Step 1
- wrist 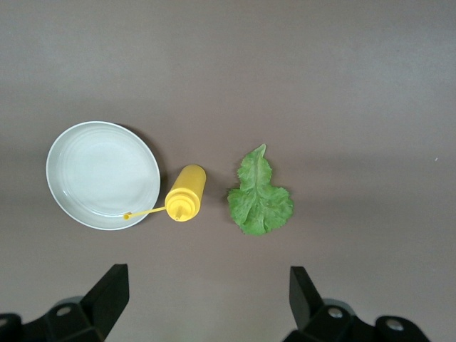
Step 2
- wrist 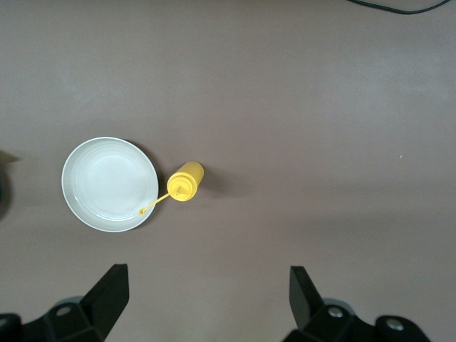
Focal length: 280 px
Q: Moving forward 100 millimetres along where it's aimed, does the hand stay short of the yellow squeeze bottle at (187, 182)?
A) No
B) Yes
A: B
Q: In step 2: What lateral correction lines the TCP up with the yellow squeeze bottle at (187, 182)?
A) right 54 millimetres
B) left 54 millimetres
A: B
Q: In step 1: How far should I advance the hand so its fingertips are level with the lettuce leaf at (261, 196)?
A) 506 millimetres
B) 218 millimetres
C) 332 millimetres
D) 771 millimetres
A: C
